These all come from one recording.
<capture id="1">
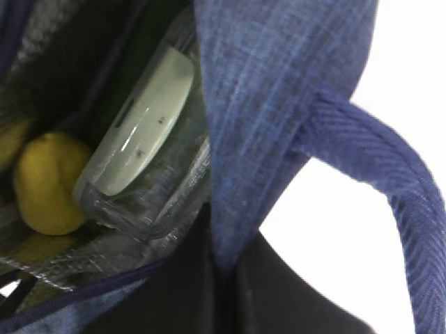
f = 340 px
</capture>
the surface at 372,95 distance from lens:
310mm
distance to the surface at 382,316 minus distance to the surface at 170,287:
265mm
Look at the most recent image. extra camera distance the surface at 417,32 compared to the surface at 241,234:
213mm
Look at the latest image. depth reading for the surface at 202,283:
72mm
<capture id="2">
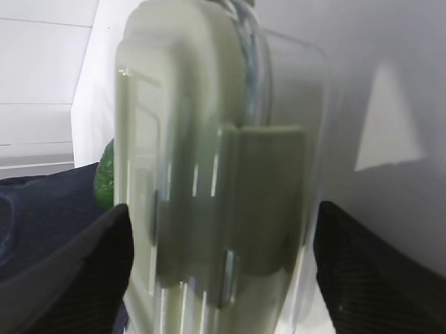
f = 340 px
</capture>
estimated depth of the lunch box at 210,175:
91mm
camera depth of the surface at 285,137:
92mm
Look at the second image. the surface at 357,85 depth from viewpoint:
107mm
